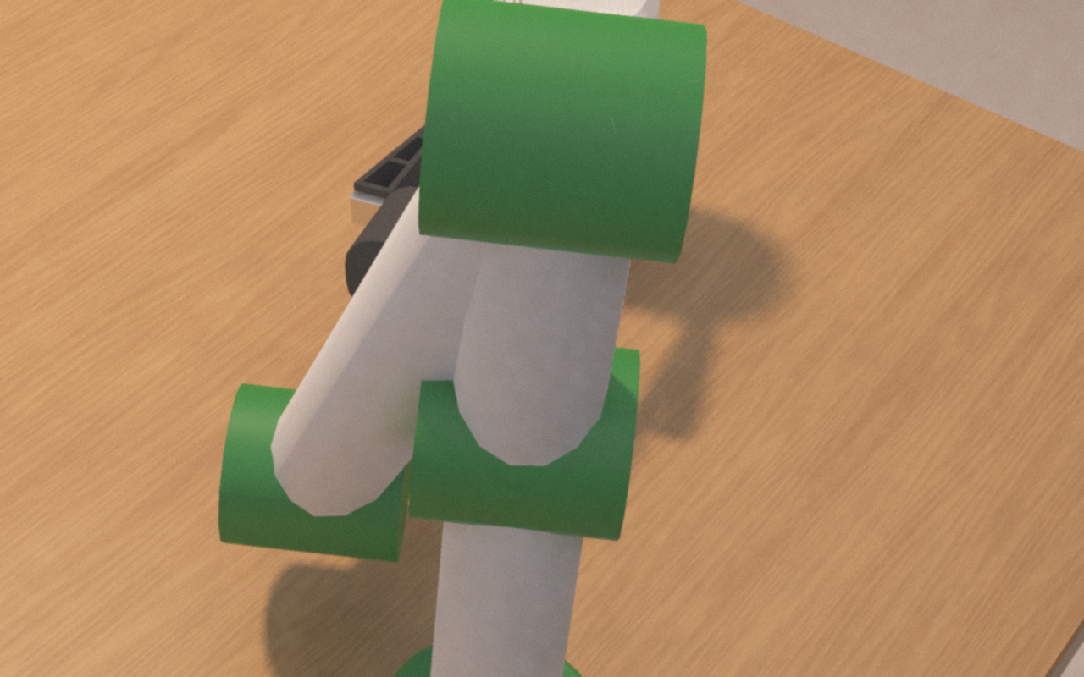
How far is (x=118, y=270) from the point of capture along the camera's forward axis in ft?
3.471

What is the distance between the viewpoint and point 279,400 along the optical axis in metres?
0.846

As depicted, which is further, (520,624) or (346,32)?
(346,32)

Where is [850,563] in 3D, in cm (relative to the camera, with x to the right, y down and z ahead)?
(14.2, 10.3, 95.1)

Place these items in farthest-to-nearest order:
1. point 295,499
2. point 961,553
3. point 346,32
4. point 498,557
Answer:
point 346,32 > point 961,553 > point 295,499 > point 498,557

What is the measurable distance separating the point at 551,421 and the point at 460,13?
0.517 feet

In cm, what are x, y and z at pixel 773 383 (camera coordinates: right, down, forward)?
(11.6, 2.3, 103.8)

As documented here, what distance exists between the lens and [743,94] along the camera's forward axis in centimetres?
122.7

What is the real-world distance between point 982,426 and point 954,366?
0.145 ft

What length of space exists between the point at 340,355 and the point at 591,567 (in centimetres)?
25.1

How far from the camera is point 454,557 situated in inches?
29.20

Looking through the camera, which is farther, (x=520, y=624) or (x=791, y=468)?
(x=791, y=468)

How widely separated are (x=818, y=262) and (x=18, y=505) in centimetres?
44.1

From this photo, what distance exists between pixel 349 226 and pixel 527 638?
1.297 ft

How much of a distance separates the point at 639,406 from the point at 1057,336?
235mm

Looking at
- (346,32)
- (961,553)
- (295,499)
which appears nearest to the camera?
(295,499)

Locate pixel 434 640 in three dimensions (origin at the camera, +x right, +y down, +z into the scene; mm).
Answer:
(-41, 115, 787)

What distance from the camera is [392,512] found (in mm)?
831

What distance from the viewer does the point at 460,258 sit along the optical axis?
613 millimetres

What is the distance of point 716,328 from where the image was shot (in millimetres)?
1066

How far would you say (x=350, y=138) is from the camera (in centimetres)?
116.0

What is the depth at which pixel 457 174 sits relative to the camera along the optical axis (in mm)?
554
